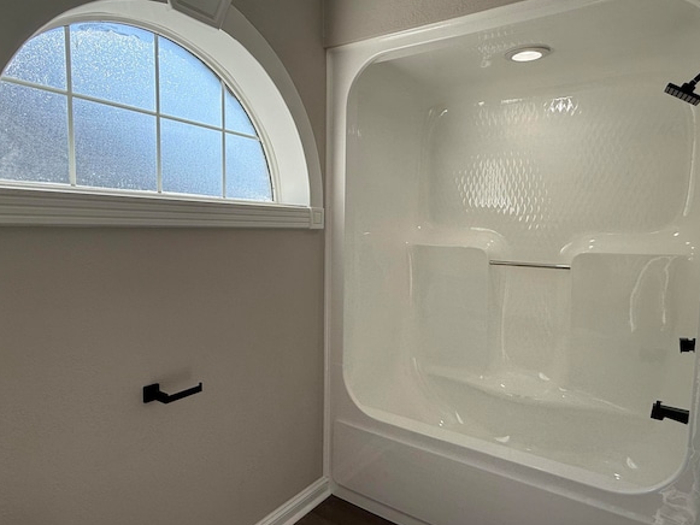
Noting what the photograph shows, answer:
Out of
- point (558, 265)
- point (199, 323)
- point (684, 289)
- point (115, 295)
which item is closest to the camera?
point (115, 295)

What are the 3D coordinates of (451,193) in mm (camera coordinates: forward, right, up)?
(2412, 548, 374)

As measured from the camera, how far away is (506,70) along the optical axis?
6.59 feet

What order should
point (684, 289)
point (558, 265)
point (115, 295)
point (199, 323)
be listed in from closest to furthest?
point (115, 295), point (199, 323), point (684, 289), point (558, 265)

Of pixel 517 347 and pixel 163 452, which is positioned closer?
pixel 163 452

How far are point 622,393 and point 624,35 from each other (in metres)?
1.44

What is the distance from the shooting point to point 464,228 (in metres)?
2.39

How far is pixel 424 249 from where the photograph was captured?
2429 millimetres

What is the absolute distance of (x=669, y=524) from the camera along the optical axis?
1.25 metres

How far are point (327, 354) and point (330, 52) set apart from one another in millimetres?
1314

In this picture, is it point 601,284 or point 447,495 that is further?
point 601,284

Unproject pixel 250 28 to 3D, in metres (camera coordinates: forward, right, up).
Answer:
(1.56, -0.35, 0.81)

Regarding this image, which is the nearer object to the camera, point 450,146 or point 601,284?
point 601,284

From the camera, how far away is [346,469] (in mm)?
1956

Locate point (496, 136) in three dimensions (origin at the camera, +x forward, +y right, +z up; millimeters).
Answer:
(2268, 747, 638)

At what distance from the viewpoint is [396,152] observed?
89.8 inches

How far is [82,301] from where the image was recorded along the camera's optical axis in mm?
1168

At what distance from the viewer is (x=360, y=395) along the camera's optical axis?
2058mm

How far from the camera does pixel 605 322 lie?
1.98 meters

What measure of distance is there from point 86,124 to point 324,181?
908 mm

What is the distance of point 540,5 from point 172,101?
1.25 metres

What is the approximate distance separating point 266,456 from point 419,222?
1.43 meters

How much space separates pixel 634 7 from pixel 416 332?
1.65m
